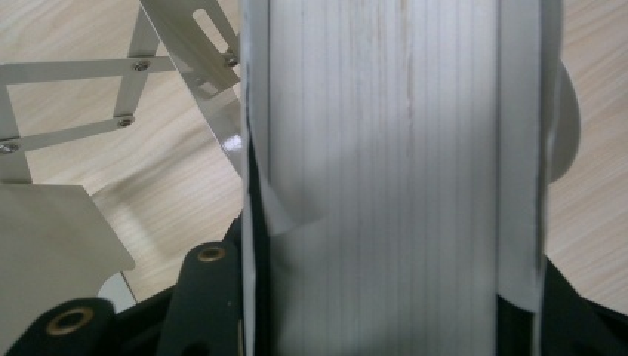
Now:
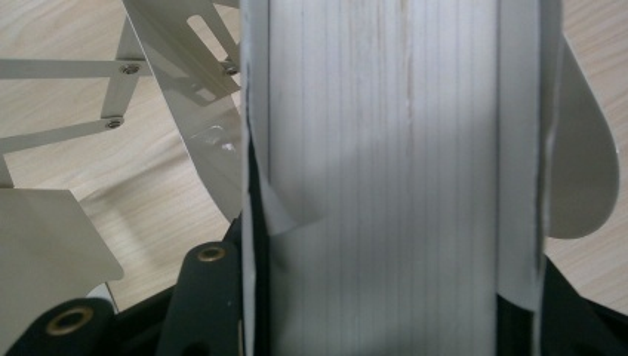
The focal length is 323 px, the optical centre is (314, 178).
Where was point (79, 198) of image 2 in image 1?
[91, 192]
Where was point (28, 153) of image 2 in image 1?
[41, 151]
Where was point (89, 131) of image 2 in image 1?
[101, 127]
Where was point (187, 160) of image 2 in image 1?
[193, 154]
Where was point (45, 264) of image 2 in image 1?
[64, 253]
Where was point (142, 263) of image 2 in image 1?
[153, 253]
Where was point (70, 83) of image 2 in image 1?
[78, 82]
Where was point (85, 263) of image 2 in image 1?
[100, 253]
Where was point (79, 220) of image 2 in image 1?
[92, 213]
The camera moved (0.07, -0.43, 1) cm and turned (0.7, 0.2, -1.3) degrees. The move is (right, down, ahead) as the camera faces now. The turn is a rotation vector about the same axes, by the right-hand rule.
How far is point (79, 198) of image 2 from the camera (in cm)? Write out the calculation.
In image 1: (91, 192)
Lens distortion: small
Without the rotation = (91, 192) rotated by (-0.7, -0.2, 1.3) degrees = (89, 191)
Disparity in x = 89 - 79 = 10 px
Pixels from centre = 89 - 314 = -225 px
Depth = (focal length × move right - pixels from centre × move ahead) / disparity = (323 × 0.07 - (-225) × 1) / 10 = (22.61 - (-225)) / 10 = 247.61 / 10 = 24.8 cm
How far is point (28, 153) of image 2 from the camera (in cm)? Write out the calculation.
In image 1: (41, 151)
Lens distortion: small
Without the rotation = (41, 151) rotated by (-0.7, -0.2, 1.3) degrees = (40, 149)
Disparity in x = 40 - 28 = 12 px
Pixels from centre = 40 - 314 = -274 px
Depth = (focal length × move right - pixels from centre × move ahead) / disparity = (323 × 0.07 - (-274) × 1) / 12 = (22.61 - (-274)) / 12 = 296.61 / 12 = 24.7 cm
